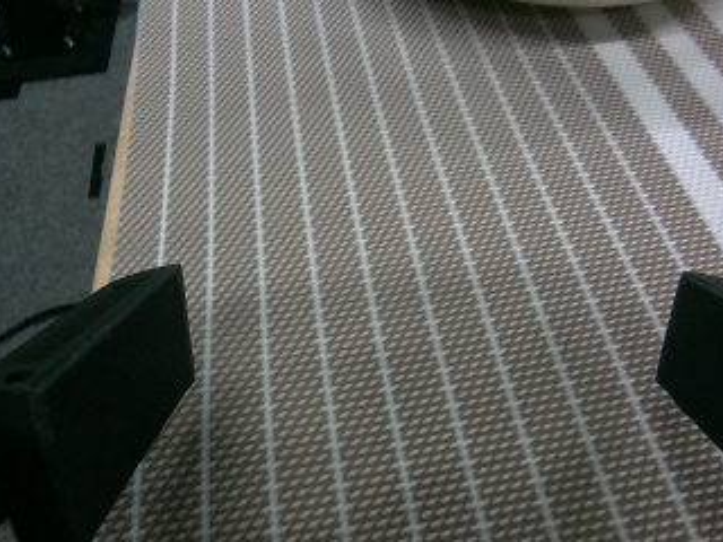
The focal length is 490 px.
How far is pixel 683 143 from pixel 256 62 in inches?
5.26

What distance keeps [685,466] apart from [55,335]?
4.42 inches

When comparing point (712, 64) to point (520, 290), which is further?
point (712, 64)

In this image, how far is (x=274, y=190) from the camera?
0.14 meters

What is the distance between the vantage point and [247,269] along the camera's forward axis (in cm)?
12.3

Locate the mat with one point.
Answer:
(410, 204)

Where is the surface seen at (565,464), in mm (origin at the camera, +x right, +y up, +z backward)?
(41, -39, -96)

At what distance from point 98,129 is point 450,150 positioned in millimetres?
1145

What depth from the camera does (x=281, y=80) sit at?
0.517 feet

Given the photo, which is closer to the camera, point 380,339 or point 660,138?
point 380,339

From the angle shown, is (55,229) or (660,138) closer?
(660,138)

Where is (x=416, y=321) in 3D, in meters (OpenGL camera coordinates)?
(0.013, -0.012, -0.113)

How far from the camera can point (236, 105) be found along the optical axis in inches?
6.02

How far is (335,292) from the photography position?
4.65 inches

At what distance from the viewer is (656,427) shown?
9.8 cm

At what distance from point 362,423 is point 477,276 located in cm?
4.4

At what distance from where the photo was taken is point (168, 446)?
0.337 feet

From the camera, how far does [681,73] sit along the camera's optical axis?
151mm

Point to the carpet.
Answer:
[3, 170]
